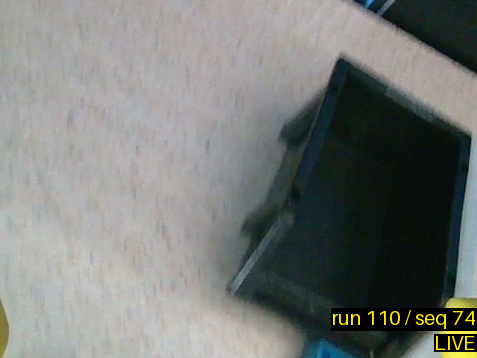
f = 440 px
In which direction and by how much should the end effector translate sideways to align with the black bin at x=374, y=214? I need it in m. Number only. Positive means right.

0.126

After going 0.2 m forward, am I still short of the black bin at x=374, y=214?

Yes.

